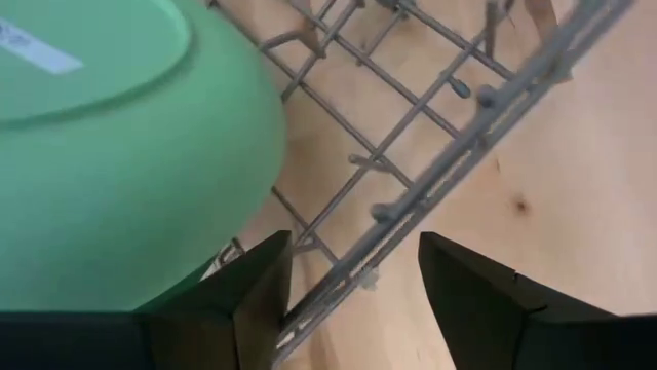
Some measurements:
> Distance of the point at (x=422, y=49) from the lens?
20.0 cm
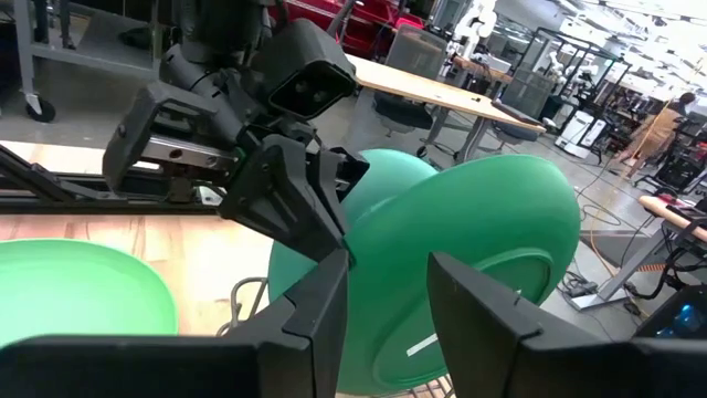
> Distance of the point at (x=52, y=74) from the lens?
232.4 cm
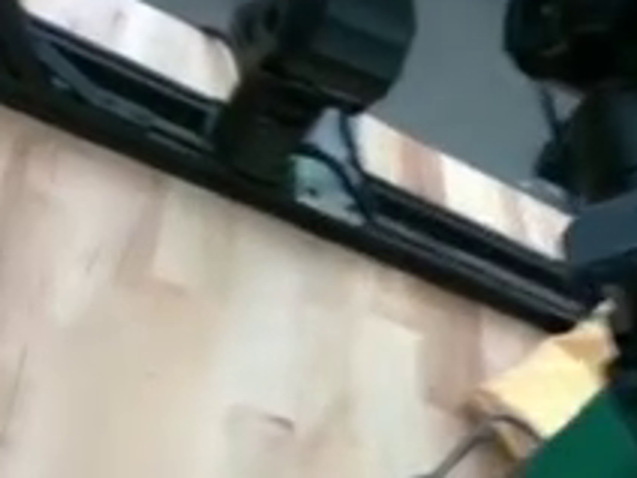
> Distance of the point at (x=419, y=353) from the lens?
64.5 cm
